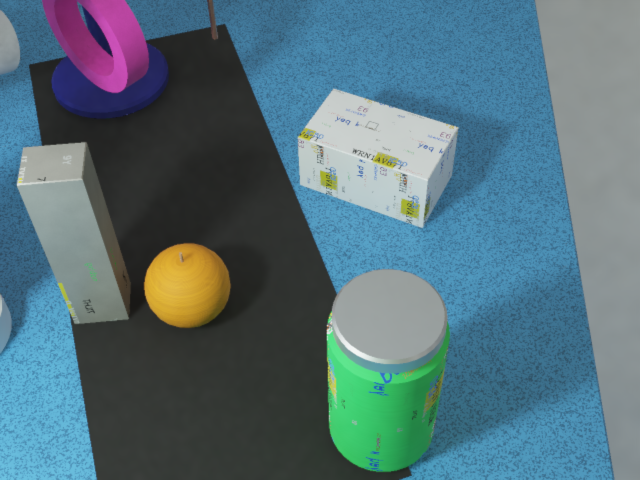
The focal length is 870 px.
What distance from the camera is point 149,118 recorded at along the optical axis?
0.909 metres

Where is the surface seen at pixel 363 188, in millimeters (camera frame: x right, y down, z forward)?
(40, -48, 804)

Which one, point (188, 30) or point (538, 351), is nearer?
point (538, 351)

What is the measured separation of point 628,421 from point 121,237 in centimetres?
104.9

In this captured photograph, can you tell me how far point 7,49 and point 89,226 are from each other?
0.278m

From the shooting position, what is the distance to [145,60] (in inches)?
28.97

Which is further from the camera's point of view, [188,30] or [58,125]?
[188,30]

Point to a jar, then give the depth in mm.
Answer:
[385,368], 540 mm

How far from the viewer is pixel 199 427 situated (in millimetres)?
679

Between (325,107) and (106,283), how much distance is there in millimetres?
266

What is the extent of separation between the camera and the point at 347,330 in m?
0.550

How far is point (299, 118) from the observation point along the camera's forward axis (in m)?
0.906

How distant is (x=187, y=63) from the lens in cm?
96.6

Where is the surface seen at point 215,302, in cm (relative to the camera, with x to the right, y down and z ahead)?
(-8.5, 5.1, 70.6)

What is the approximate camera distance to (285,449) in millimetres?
665

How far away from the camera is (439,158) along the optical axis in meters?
0.773

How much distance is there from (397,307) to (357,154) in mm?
249

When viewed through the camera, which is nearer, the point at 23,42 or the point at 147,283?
the point at 147,283
